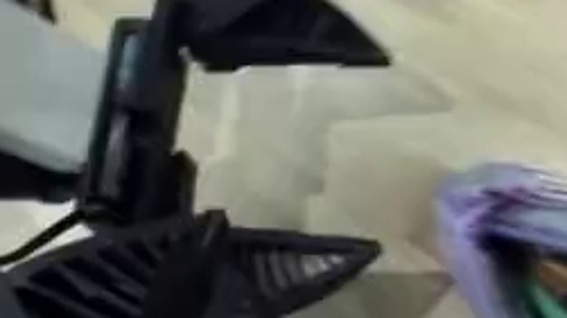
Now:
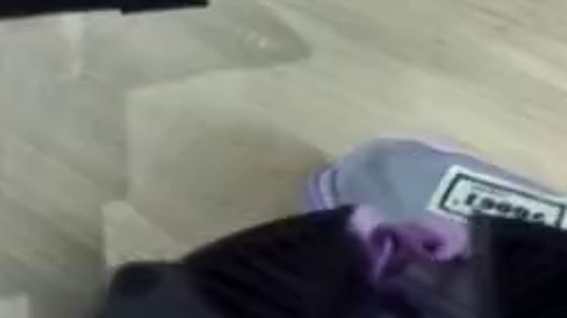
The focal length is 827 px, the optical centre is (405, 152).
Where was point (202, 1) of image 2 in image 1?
[387, 64]
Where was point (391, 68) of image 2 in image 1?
[506, 121]
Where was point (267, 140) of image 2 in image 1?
[419, 162]
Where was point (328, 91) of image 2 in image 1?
[462, 132]
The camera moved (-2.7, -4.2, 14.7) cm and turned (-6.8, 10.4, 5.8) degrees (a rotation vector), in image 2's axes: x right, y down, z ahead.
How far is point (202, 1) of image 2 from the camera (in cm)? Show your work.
Same point in image 1: (387, 64)
Lens distortion: small
Corrected for the turn = (387, 64) rotated by (6.8, -10.4, -5.8) degrees = (218, -30)
Shift in y = -30 - 1 = -31 px
Pixels from centre = -30 - 152 = -182 px
Depth = (focal length · move down - pixels from centre · move ahead) / shift = (827 · (-4.2) - (-182) · 14.7) / (-31) = (-3473.4 - (-2675.4)) / (-31) = -798 / (-31) = 25.7 cm
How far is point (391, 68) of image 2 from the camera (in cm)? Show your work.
Same point in image 1: (506, 121)
Lens distortion: small
Corrected for the turn = (506, 121) rotated by (6.8, -10.4, -5.8) degrees = (347, 20)
Shift in y = 20 - 68 = -48 px
Pixels from centre = 20 - 152 = -132 px
Depth = (focal length · move down - pixels from centre · move ahead) / shift = (827 · (-4.2) - (-132) · 14.7) / (-48) = (-3473.4 - (-1940.4)) / (-48) = -1533 / (-48) = 31.9 cm
